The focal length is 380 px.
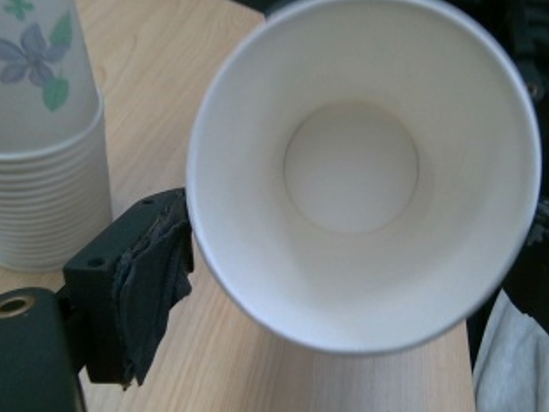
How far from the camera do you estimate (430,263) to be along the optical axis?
0.093m

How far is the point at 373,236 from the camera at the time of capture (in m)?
0.121

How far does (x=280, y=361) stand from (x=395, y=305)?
162 millimetres

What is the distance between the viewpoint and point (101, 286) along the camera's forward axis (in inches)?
2.73

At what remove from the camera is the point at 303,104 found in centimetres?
10.6

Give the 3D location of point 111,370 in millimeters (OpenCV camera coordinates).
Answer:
(-31, 32, 77)

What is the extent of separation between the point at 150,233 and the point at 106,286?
1.5 cm

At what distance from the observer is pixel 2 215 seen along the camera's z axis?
7.35 inches

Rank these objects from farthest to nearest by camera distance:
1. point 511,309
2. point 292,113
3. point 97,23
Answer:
point 97,23 → point 511,309 → point 292,113

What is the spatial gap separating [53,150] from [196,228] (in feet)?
0.385

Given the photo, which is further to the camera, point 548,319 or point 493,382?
point 493,382

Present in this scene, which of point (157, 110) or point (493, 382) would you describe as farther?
point (157, 110)

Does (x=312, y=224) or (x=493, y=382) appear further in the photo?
(x=493, y=382)

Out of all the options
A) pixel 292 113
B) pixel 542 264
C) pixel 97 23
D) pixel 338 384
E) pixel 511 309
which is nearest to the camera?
pixel 542 264

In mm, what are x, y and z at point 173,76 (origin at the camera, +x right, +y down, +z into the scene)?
(-94, -121, 366)

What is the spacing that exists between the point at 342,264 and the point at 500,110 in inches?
2.20

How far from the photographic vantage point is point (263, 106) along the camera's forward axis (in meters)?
0.094

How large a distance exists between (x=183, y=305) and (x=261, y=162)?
0.522ft

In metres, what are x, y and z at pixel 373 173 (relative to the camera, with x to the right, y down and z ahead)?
(0.032, -0.011, 0.122)

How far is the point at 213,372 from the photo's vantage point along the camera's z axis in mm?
219

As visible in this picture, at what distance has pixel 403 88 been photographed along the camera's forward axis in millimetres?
94

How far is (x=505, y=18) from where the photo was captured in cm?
15.2

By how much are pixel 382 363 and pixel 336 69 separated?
215 millimetres
